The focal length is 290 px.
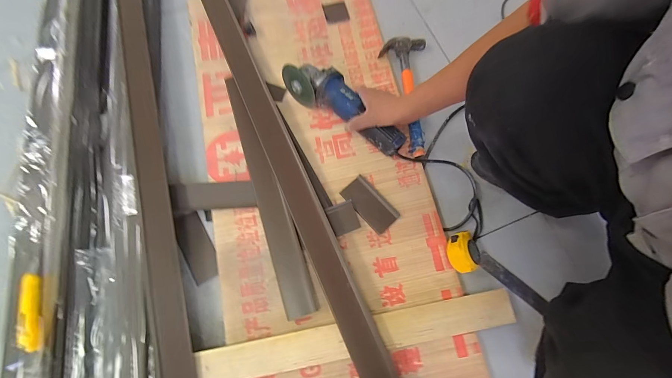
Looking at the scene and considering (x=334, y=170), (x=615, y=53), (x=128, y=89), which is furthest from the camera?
(x=128, y=89)

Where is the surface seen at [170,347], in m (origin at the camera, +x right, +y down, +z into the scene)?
(-0.296, 0.283, 0.526)

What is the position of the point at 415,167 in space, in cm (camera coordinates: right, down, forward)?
(16.7, -4.5, 61.7)

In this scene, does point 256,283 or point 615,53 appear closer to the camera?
point 615,53

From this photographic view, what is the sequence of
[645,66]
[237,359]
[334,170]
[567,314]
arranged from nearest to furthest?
[645,66] → [567,314] → [237,359] → [334,170]

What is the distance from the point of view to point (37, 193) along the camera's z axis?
24.78 inches

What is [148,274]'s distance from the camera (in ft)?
1.82

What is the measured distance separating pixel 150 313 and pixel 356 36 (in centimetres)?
74.5

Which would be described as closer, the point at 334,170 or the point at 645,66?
the point at 645,66

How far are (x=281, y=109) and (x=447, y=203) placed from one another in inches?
16.42

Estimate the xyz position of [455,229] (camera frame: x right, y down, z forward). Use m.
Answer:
(0.238, 0.081, 0.587)

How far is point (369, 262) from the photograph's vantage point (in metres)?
0.57

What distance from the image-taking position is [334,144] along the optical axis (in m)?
0.64

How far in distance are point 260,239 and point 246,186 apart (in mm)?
116

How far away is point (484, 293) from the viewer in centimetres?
53.6

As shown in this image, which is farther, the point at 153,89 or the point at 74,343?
the point at 153,89

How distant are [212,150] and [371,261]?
16.12 inches

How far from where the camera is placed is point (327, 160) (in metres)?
0.63

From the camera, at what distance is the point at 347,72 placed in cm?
69.1

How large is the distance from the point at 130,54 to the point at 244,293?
0.65m

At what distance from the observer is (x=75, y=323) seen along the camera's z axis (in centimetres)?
52.9

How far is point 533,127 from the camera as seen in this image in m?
0.29

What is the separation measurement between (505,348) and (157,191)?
2.372 ft
